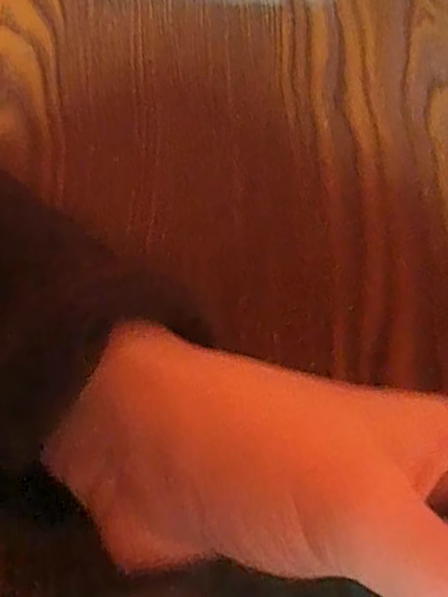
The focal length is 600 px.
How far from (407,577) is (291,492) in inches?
0.90

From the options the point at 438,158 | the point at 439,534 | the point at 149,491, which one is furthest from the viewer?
the point at 438,158

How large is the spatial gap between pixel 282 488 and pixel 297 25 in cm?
22.8

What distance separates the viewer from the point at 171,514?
132 mm

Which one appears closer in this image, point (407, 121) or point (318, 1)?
point (407, 121)

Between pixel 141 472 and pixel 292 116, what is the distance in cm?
17.7

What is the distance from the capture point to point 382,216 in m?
0.233

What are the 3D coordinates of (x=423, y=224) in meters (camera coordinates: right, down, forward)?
(0.076, -0.029, 0.229)

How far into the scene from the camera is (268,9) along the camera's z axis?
0.916 ft

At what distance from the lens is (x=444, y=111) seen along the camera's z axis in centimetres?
24.7

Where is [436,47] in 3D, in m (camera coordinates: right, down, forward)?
(0.094, -0.110, 0.256)

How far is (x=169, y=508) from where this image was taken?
5.18 inches

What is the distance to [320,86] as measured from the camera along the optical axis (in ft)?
0.845

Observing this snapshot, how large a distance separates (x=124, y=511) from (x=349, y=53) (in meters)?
0.214

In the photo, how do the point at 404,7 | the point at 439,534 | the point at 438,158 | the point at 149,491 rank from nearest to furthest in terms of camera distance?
the point at 439,534, the point at 149,491, the point at 438,158, the point at 404,7

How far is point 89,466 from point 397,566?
6.8 centimetres

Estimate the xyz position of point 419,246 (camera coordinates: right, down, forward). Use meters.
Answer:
(0.073, -0.020, 0.226)

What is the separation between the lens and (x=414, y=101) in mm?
249

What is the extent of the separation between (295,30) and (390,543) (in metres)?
0.232

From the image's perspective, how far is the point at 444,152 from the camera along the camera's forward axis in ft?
0.786

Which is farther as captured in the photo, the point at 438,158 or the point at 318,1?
the point at 318,1

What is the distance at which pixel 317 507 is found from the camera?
11.1 cm
